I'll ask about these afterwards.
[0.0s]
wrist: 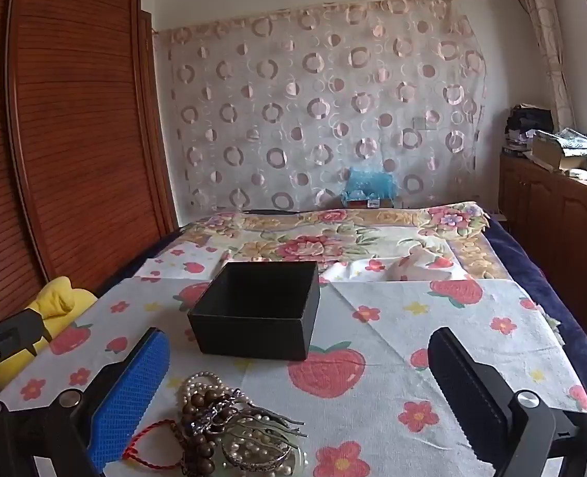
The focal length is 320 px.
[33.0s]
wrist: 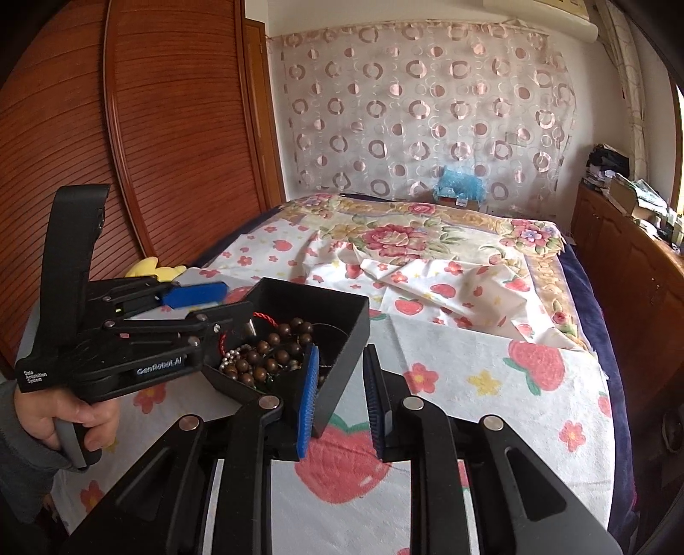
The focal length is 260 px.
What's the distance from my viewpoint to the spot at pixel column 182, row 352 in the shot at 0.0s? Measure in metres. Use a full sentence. The depth at the spot at pixel column 182, row 352 in the shot at 0.0s is 0.35 m.
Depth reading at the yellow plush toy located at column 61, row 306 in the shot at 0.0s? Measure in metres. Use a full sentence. Along the camera's viewing axis, the yellow plush toy located at column 61, row 306 in the shot at 0.0s is 0.58 m out.
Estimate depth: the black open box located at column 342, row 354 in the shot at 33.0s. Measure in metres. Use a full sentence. The estimated depth of the black open box located at column 342, row 354 in the shot at 33.0s from the camera is 0.20 m.
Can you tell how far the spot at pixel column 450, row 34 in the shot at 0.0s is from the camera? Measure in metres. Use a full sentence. By my estimate, the spot at pixel column 450, row 34 in the shot at 0.0s is 1.64 m from the camera.
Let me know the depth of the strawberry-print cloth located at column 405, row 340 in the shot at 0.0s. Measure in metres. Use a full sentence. The strawberry-print cloth located at column 405, row 340 in the shot at 0.0s is at a depth of 0.33 m.
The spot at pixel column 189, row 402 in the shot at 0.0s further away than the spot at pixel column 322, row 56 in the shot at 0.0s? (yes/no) no
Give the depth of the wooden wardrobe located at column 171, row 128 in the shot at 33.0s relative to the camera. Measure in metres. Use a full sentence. In camera coordinates, the wooden wardrobe located at column 171, row 128 in the shot at 33.0s has a depth of 0.70 m.
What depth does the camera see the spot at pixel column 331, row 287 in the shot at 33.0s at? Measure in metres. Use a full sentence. From the lens, the spot at pixel column 331, row 287 in the shot at 33.0s is about 0.78 m away.
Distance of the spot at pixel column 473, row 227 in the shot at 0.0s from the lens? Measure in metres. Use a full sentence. The estimated depth of the spot at pixel column 473, row 227 in the shot at 0.0s from the camera is 1.22 m.
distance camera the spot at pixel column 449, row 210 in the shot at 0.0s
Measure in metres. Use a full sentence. The depth of the spot at pixel column 449, row 210 in the shot at 0.0s is 1.38 m.
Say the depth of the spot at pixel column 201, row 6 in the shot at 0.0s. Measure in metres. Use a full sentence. The depth of the spot at pixel column 201, row 6 in the shot at 0.0s is 1.88 m.
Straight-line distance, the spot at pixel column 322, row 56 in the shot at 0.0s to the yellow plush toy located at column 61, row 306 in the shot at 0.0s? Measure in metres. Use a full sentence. The estimated distance from the yellow plush toy located at column 61, row 306 in the shot at 0.0s to the spot at pixel column 322, row 56 in the shot at 0.0s is 2.04 m.
